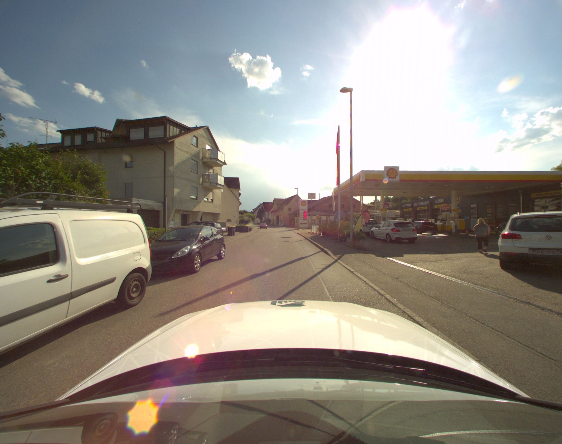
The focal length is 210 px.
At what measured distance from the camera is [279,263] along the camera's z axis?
25.7 feet

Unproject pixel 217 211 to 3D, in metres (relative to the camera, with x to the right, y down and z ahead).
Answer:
(-8.67, -1.19, 26.99)

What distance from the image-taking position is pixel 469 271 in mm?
6043

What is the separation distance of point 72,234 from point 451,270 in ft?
28.4

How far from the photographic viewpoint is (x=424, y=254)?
29.7 ft

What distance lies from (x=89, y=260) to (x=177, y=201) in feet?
60.3

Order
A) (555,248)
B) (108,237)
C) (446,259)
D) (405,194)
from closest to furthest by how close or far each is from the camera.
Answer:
(108,237)
(555,248)
(446,259)
(405,194)

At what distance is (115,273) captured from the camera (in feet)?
11.5

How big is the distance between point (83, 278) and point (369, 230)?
19.5m

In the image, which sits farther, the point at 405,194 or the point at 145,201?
the point at 405,194

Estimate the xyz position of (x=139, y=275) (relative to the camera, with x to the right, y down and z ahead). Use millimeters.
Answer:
(-2804, 1049, 4062)

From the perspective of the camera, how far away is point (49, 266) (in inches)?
101

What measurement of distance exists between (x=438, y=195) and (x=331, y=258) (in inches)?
978

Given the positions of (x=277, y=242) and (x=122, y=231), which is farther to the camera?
(x=277, y=242)

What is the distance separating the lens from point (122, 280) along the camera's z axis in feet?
11.9

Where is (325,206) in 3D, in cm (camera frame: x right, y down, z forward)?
(1198, -428, 6184)

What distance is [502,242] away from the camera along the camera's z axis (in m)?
6.01

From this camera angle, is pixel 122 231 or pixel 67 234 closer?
pixel 67 234

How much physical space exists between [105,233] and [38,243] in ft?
2.54

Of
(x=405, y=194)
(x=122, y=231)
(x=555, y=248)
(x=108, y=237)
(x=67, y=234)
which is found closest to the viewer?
(x=67, y=234)

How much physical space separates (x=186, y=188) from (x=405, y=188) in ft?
72.0

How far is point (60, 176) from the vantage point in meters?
6.34

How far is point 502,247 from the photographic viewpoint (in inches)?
236
